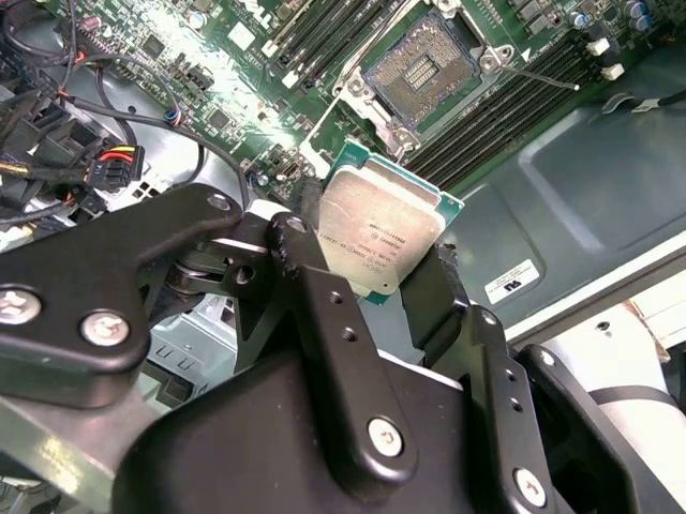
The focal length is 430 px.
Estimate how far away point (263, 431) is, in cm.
6.2
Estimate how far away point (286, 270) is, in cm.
9.6
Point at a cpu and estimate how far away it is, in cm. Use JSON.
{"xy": [377, 239], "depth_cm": 14.7}
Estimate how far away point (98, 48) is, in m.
0.268
